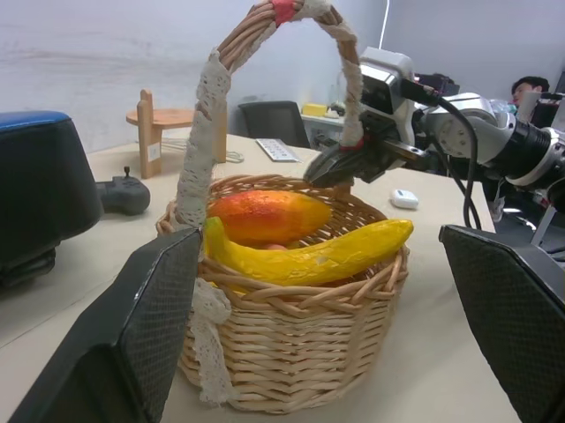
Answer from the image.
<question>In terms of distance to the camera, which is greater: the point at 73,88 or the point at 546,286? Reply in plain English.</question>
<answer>Between the point at 546,286 and the point at 73,88, the one that lies farther from the camera is the point at 73,88.</answer>
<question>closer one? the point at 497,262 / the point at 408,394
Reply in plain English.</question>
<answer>In the depth comparison of the point at 497,262 and the point at 408,394, the closer one is the point at 497,262.</answer>
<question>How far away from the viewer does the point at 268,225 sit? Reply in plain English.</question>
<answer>The depth of the point at 268,225 is 30.7 centimetres.</answer>
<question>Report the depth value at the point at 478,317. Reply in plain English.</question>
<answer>Along the camera's viewing axis, the point at 478,317 is 8.2 centimetres out.</answer>
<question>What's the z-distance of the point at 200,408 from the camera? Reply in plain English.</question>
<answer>Along the camera's viewing axis, the point at 200,408 is 23.5 centimetres out.</answer>
